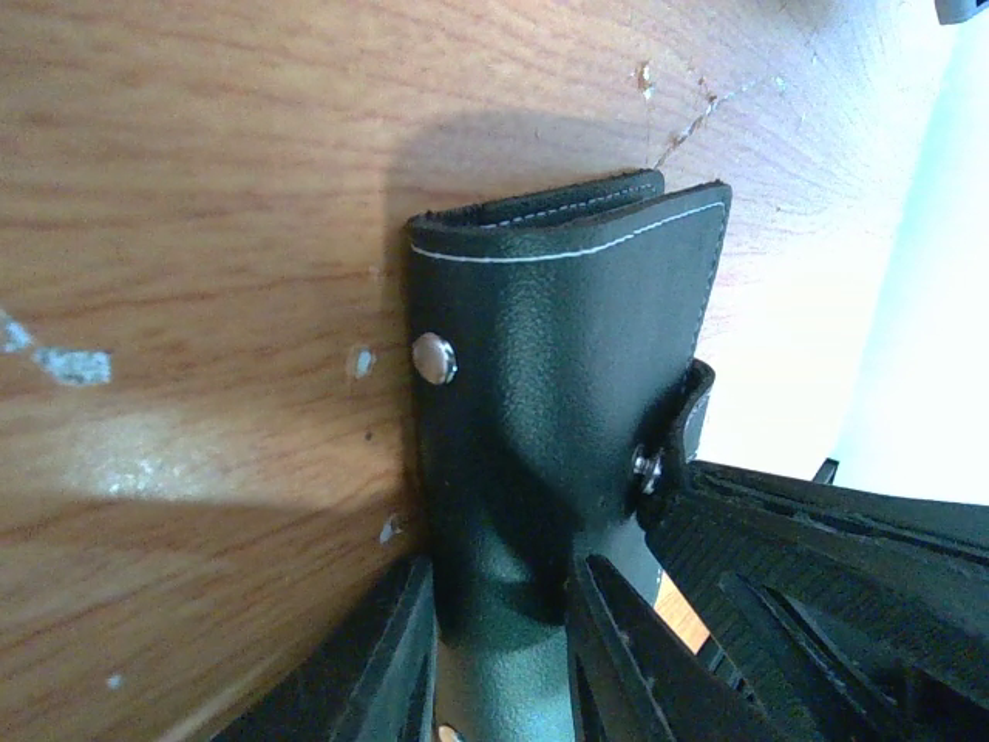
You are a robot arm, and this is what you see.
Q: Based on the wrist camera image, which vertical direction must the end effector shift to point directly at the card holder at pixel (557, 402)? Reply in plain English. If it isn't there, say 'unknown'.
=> From the wrist cam's viewpoint, getting the tool on the card holder at pixel (557, 402) means going up.
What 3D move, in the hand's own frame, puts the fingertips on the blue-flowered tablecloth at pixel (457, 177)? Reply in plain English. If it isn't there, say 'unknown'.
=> unknown
